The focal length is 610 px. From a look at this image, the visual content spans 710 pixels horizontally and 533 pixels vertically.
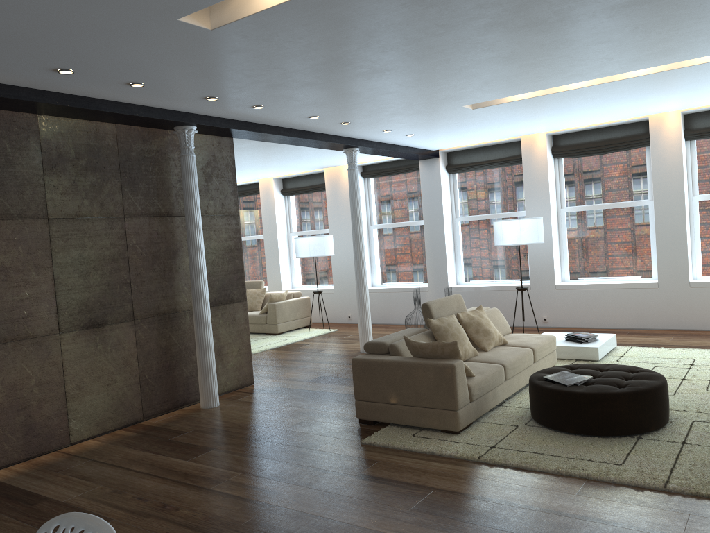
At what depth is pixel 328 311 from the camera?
39.8ft

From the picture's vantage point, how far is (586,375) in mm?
4938

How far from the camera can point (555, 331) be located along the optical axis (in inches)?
365

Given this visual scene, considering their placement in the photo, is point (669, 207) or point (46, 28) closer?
point (46, 28)

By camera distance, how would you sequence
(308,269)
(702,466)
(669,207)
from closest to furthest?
(702,466), (669,207), (308,269)

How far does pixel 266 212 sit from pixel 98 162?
23.4 ft

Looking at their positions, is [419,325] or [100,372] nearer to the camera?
[100,372]

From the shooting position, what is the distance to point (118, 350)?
5842 mm

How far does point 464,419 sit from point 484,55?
291cm

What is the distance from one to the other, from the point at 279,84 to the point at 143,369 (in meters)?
3.05

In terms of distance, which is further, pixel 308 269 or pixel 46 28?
pixel 308 269

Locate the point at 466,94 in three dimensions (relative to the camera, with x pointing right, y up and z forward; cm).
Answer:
(113, 175, 626)

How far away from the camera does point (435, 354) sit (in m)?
5.02

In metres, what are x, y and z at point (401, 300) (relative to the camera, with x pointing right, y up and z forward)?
(0.84, -0.62, 11.16)

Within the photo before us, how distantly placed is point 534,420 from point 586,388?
21.6 inches

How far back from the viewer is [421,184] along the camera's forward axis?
10.7 m

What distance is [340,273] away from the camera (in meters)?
11.9

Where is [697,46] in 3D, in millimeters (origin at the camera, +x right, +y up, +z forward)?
(2849, 1829, 5109)

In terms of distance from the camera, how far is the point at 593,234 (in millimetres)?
9474

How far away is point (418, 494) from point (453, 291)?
689 centimetres

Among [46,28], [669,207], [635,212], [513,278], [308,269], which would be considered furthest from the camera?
[308,269]

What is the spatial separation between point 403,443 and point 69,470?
2.61m

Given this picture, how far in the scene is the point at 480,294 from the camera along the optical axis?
1025 cm
